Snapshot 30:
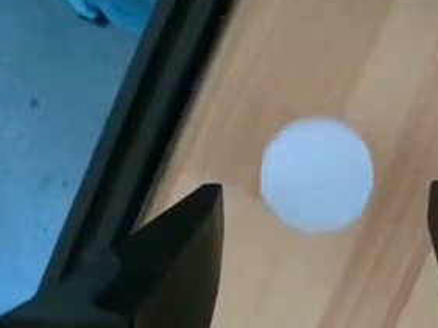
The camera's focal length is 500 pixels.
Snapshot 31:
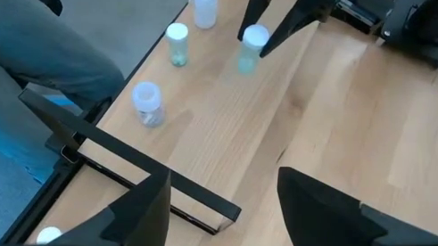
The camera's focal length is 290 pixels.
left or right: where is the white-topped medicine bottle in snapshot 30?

Right

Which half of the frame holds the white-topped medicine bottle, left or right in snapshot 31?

Left

